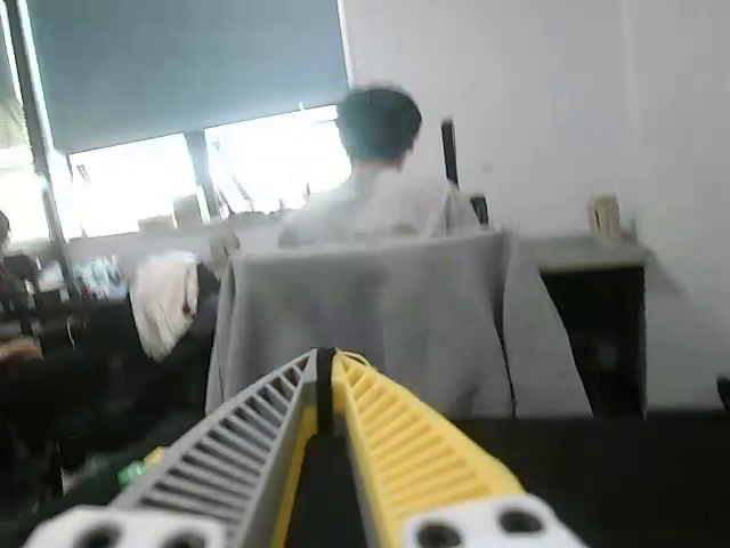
The camera sees the grey-draped chair at 365,307 at a depth of 0.67 meters.
Measured from the camera, the farther of the surface at 726,246 and the surface at 435,59 is the surface at 435,59.
The distance from the grey-draped chair at 365,307 to the surface at 204,218 is 2.15 meters.
Relative to the camera, the surface at 204,218 sits at a depth of 2.65 meters.
Behind the surface at 387,287, at a greater camera distance, sits the surface at 75,234, by 2.12 meters.
